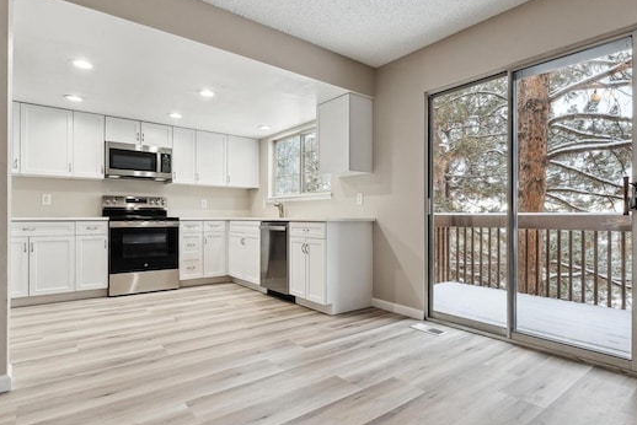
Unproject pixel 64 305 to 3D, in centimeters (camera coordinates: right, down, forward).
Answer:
(-265, 98, 387)

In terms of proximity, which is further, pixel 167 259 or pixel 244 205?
pixel 244 205

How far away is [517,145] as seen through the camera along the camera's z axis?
2656 millimetres

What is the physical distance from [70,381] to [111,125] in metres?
3.55

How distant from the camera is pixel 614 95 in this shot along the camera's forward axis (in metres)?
2.79

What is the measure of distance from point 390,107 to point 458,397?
8.86ft

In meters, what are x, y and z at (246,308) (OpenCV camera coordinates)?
(-0.72, 0.98, 3.66)

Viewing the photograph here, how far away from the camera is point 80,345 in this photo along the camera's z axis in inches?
103

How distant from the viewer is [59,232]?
3998 mm

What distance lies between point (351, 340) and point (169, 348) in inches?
50.8

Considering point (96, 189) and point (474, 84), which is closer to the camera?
point (474, 84)

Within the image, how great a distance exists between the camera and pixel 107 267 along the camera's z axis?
13.9 feet

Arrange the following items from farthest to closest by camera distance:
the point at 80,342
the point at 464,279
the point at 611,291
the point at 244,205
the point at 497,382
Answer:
1. the point at 244,205
2. the point at 464,279
3. the point at 611,291
4. the point at 80,342
5. the point at 497,382

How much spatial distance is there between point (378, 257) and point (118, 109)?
3.52 metres

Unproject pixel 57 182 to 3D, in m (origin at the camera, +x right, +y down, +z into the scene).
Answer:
(-3.19, -0.36, 4.55)

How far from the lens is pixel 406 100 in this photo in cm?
345

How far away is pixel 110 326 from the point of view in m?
3.10

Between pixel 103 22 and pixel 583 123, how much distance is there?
3.73 meters

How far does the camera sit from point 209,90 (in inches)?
146

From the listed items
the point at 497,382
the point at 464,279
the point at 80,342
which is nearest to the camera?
the point at 497,382

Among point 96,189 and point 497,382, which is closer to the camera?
point 497,382

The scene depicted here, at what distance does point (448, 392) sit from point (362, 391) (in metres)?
0.45

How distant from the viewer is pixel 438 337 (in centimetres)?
274
